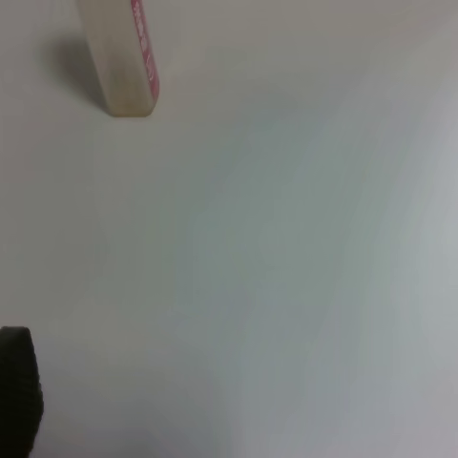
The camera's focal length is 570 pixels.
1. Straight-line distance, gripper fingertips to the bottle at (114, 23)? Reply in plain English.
Close to 372 millimeters.
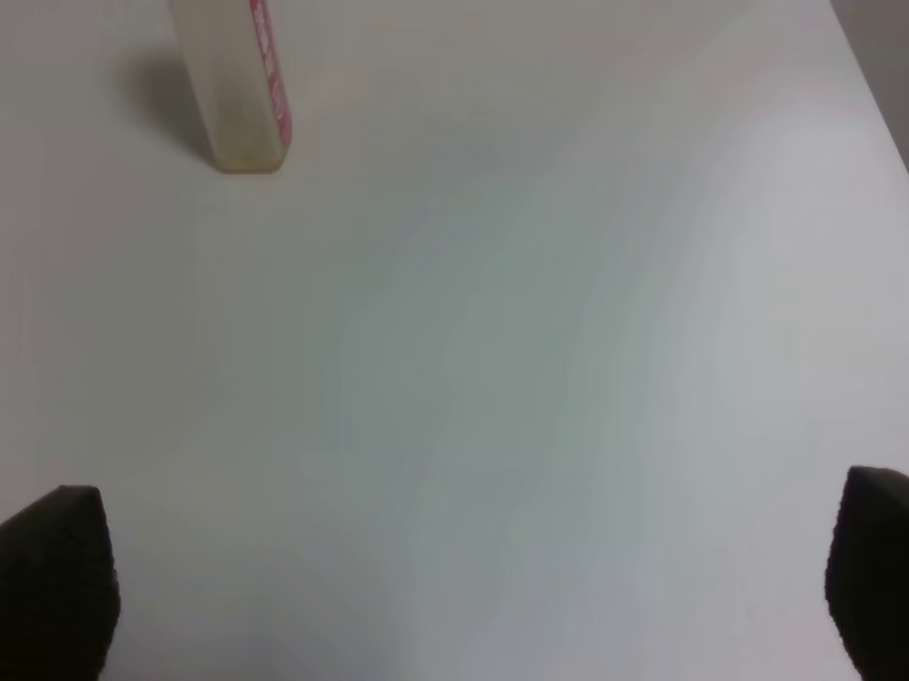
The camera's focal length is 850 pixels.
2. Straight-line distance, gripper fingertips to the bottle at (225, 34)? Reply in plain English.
Close to 376 millimeters.
